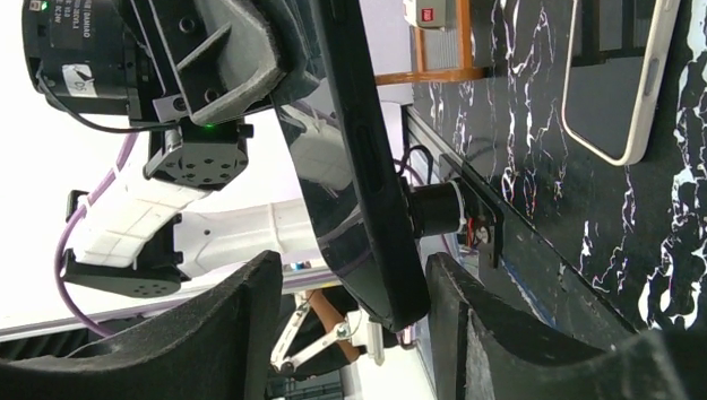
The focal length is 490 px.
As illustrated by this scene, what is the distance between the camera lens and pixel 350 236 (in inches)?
5.46

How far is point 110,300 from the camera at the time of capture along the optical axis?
864 mm

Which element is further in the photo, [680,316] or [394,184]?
[680,316]

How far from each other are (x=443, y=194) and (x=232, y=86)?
0.41 metres

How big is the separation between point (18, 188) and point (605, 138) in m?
0.86

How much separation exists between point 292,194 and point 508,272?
471 mm

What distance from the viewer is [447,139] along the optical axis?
63.8 centimetres

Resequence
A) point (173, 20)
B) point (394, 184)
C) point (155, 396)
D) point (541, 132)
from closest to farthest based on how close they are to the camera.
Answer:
point (155, 396) → point (394, 184) → point (173, 20) → point (541, 132)

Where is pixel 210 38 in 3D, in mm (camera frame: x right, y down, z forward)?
(-52, -59, 181)

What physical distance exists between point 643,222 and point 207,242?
42.0cm

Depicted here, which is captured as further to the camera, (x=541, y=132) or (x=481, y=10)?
(x=481, y=10)

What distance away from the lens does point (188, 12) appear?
20.1 centimetres

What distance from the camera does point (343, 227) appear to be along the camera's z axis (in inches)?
5.60

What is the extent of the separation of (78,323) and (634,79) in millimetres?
955

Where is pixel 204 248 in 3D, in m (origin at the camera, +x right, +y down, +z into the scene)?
(-0.160, 0.052, 0.537)

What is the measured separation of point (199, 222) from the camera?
547mm

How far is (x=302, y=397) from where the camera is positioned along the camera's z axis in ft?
8.99

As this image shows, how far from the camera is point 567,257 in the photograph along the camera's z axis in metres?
0.37

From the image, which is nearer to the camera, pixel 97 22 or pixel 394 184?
pixel 394 184

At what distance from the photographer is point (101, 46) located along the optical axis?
0.26m

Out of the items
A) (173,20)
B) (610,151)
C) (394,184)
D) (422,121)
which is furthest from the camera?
(422,121)

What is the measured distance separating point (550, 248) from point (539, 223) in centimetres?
2.3

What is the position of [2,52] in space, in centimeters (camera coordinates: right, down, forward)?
(-50.1, -21.1, 72.2)
